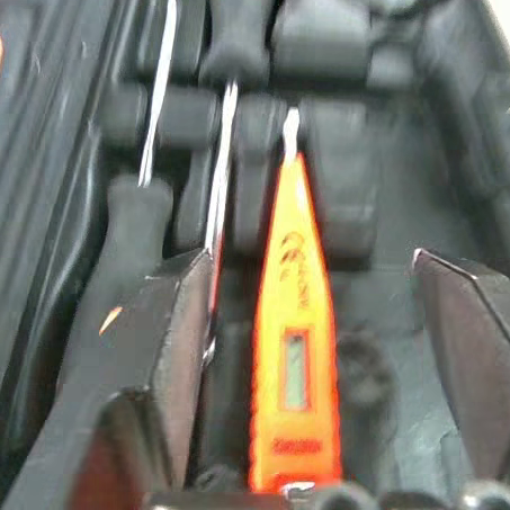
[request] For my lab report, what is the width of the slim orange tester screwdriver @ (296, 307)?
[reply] 0.7 in
